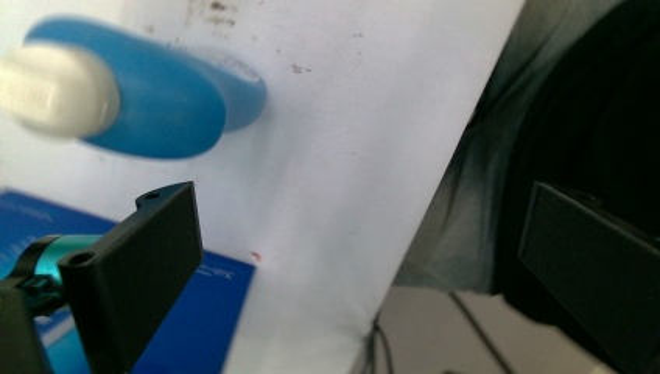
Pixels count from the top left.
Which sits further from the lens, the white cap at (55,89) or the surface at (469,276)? The surface at (469,276)
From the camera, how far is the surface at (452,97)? 0.306 meters
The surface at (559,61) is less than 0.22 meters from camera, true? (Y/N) N
